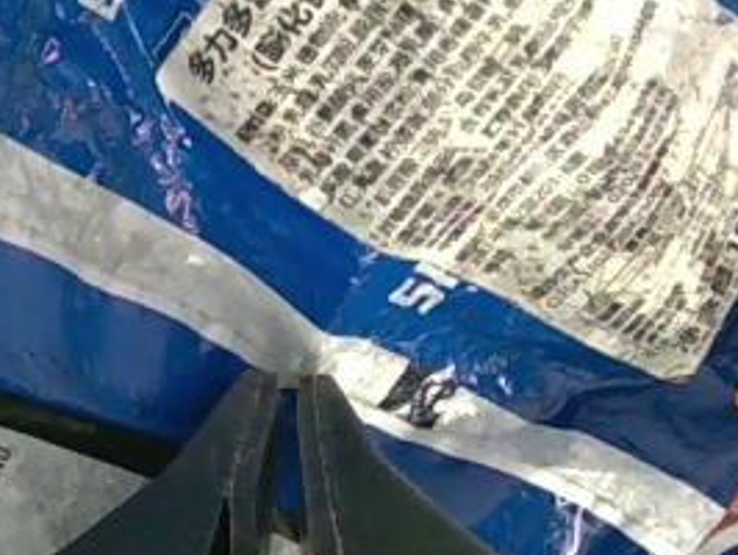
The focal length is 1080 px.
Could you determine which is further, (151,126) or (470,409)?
(470,409)

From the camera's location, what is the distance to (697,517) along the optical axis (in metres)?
0.16

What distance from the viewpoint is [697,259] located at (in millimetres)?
157

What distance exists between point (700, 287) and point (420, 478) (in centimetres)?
4.9

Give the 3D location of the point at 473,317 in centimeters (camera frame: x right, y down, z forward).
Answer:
(1.4, 0.5, 15.0)

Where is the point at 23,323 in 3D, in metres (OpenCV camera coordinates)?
(-0.042, 0.006, 0.129)

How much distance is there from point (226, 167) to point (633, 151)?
2.10 inches

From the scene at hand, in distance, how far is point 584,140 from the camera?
13.8 cm

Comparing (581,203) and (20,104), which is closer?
(20,104)

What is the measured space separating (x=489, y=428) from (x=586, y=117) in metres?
0.05

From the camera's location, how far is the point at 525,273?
0.15 m

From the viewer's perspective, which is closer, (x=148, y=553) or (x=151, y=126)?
(x=148, y=553)

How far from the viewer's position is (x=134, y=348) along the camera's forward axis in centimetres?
13.5

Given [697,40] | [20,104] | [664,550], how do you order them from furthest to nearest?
[664,550]
[697,40]
[20,104]

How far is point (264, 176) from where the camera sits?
129mm

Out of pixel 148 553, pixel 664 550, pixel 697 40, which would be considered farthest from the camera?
pixel 664 550

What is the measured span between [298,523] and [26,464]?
1.44 inches

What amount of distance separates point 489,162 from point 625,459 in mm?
54

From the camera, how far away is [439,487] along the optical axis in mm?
155

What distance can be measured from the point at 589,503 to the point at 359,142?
66mm

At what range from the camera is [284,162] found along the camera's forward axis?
0.421ft

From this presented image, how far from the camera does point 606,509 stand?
6.25 inches

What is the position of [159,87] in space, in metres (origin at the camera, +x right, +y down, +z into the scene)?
(-0.024, -0.022, 0.122)
